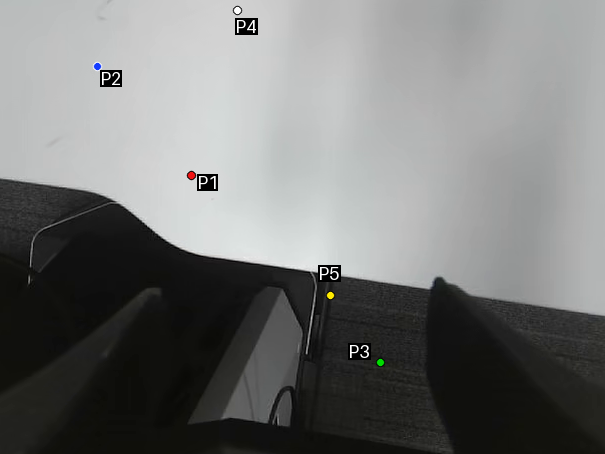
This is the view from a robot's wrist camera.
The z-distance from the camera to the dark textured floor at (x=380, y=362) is 937mm.
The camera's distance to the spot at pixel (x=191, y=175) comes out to 243mm.
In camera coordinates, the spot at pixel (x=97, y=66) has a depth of 238mm.
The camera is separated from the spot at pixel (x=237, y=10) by 228mm.
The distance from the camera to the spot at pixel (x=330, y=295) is 920mm.
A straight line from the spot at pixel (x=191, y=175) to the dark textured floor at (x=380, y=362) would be 775mm long.
